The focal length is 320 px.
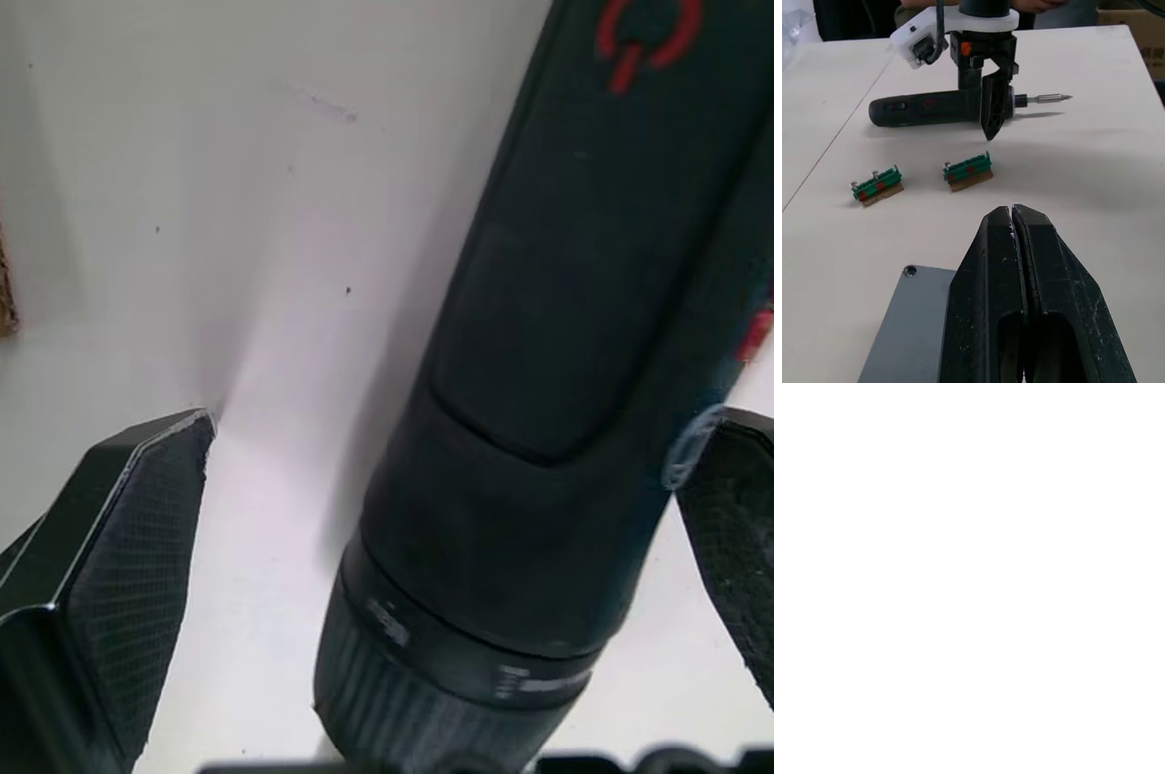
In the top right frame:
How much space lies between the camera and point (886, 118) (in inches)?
14.73

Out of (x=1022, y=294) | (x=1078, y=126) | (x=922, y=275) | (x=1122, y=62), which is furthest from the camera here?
(x=1122, y=62)

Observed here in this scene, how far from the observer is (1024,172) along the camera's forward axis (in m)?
0.313

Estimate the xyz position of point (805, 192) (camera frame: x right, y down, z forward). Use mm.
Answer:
(-180, 0, 339)

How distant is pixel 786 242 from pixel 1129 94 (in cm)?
41.6

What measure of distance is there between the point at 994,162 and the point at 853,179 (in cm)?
15.3

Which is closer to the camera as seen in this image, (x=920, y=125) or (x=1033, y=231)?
(x=1033, y=231)

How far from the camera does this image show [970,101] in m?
0.353

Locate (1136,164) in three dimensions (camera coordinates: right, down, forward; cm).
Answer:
(16.0, -2.6, 30.3)

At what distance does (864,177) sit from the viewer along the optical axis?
0.342 metres

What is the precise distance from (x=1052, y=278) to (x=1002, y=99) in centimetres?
26.7

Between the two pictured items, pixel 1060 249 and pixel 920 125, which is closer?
pixel 1060 249

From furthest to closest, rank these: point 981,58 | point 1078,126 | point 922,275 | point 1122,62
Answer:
point 1122,62 → point 1078,126 → point 981,58 → point 922,275

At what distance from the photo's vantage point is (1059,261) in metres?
0.066

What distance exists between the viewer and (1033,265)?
6.5 centimetres

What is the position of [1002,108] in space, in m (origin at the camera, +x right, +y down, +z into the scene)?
(0.028, -0.082, 0.312)

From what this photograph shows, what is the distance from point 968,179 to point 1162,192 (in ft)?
0.586

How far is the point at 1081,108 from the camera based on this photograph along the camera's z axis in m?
0.373

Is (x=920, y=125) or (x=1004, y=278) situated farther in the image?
(x=920, y=125)

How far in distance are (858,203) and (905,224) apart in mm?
62

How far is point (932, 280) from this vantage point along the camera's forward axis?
0.183 meters

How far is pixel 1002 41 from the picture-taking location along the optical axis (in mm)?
273

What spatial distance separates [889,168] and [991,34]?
0.173 m
